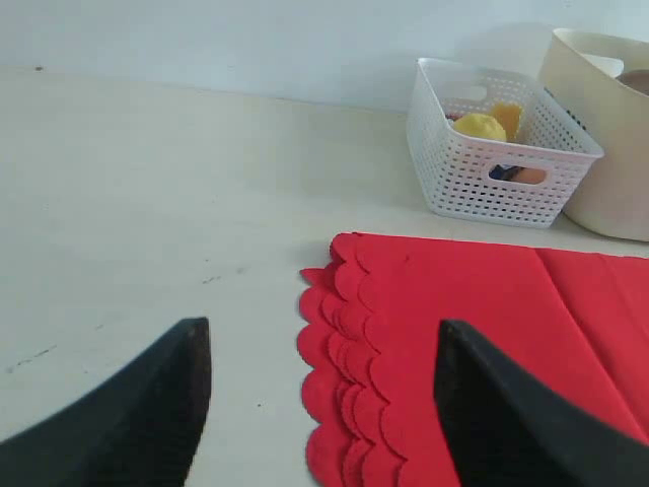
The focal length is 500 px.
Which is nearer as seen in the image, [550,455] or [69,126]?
[550,455]

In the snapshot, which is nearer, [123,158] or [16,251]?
[16,251]

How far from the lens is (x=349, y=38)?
62.1 centimetres

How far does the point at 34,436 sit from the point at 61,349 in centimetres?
27.0

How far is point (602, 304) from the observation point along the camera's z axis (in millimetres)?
409

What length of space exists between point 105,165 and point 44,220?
0.304 feet

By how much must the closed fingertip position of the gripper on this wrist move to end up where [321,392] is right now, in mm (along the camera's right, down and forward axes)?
(-2, 73, 189)

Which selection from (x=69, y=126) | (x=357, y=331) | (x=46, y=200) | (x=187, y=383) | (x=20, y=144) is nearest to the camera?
(x=187, y=383)

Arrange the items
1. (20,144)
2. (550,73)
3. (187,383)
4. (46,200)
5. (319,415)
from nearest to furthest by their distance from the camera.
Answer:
1. (187,383)
2. (319,415)
3. (46,200)
4. (20,144)
5. (550,73)

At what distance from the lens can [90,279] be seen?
355 millimetres

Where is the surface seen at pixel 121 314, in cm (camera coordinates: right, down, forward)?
(-13.4, 6.2, 33.5)

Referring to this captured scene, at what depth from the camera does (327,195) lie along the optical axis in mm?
492

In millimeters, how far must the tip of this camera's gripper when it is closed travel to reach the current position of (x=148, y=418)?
49

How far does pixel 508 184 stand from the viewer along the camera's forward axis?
1.535 feet

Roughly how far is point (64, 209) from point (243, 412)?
23.8 cm

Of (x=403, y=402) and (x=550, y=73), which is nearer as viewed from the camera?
(x=403, y=402)

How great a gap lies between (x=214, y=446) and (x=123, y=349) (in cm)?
8.8

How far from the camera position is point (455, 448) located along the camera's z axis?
0.106 meters

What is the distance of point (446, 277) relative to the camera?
40.5cm

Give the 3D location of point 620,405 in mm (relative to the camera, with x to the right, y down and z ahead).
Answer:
(195, 120, 329)

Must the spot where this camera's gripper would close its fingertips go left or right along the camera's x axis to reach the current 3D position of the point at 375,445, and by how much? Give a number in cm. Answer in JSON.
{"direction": "right", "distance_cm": 2.9}

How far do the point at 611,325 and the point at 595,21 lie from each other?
0.425m

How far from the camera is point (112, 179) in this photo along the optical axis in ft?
1.503

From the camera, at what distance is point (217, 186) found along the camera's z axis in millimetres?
475

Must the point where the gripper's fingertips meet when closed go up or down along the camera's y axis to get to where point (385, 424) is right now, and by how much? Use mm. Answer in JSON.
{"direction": "down", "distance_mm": 88}

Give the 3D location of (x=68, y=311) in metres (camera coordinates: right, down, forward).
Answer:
(-0.166, 0.059, 0.330)

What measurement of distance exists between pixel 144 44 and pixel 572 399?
57.5cm
